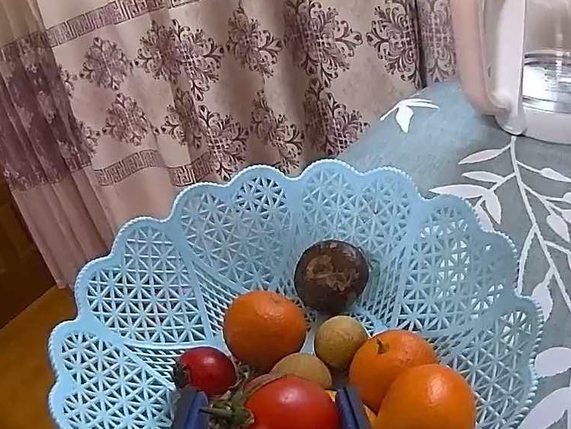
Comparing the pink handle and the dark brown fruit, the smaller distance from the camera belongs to the dark brown fruit.
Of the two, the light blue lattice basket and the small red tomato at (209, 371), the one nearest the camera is the small red tomato.
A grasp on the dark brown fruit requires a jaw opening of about 4 cm.
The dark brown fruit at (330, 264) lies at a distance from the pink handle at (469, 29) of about 22 cm.
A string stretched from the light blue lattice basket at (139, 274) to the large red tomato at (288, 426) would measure 17 cm.
